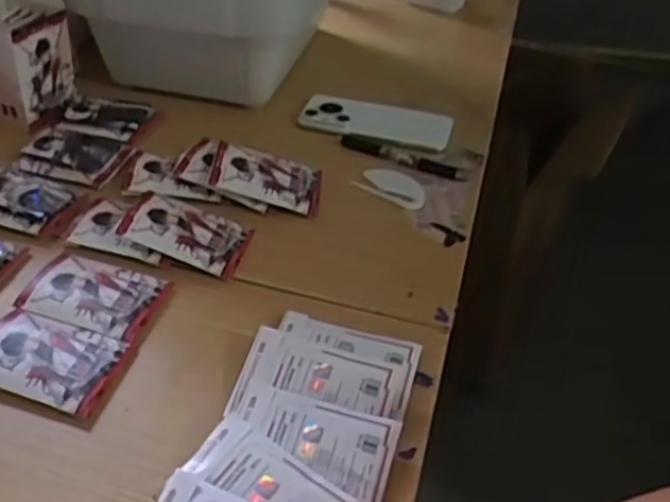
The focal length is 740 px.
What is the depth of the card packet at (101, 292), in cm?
57.5
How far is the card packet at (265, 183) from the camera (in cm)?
67.7
